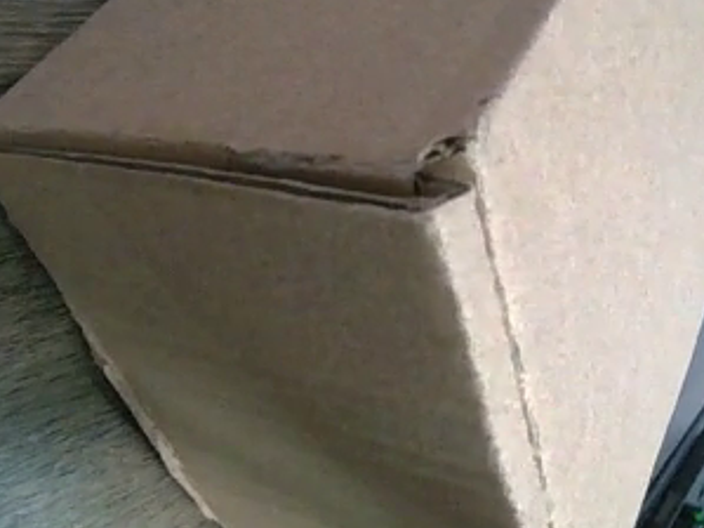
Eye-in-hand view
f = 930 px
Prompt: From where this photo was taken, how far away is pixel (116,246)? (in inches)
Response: About 3.3 in.

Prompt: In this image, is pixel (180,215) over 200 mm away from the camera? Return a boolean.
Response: False

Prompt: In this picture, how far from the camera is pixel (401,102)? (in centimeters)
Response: About 6.7 cm.

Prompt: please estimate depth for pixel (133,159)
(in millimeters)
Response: About 76 mm.

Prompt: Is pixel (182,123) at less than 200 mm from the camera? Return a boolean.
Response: True

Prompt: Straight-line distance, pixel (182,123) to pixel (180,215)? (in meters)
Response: About 0.007 m.

